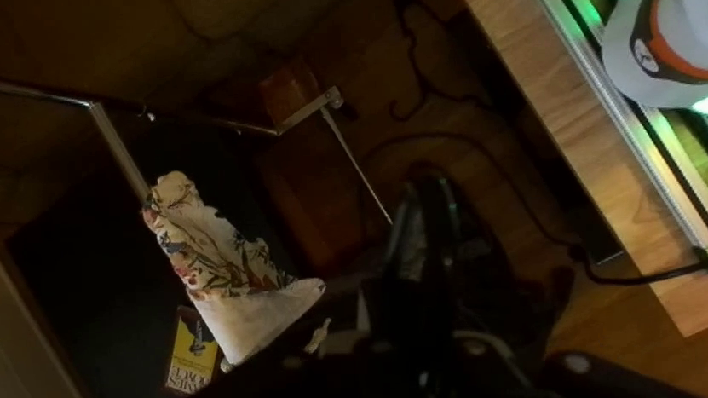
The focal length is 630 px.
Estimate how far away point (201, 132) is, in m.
1.18
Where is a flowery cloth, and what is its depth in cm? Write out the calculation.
Location: (251, 299)
Endpoints: (145, 222), (284, 329)
Size in the image = √((284 − 145)² + (329 − 222)²) = 175 px
Actual size ≈ 24.2 cm
Distance from the camera = focal length × actual size ÷ size in the image = 630 × 24.2 ÷ 175 = 87.1 cm
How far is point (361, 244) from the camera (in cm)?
161.0
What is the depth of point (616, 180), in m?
0.75
